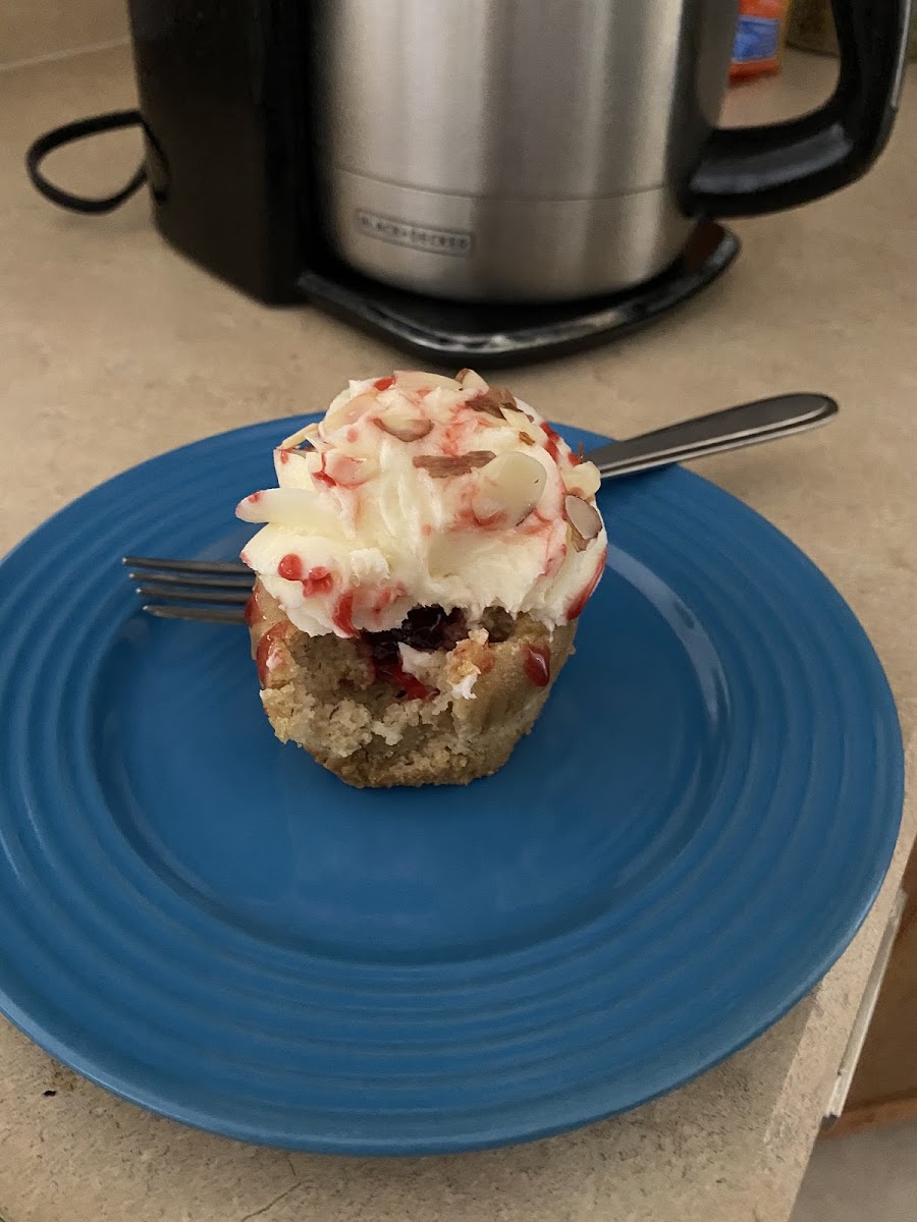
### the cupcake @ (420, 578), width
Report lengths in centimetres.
7.7

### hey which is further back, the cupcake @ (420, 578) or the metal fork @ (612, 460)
metal fork

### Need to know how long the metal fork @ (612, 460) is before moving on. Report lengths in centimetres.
18.2

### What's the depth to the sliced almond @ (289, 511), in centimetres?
39.0

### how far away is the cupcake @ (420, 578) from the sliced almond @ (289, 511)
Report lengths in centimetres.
3.2

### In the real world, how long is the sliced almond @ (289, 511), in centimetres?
2.2

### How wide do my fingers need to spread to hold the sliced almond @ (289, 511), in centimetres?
0.8

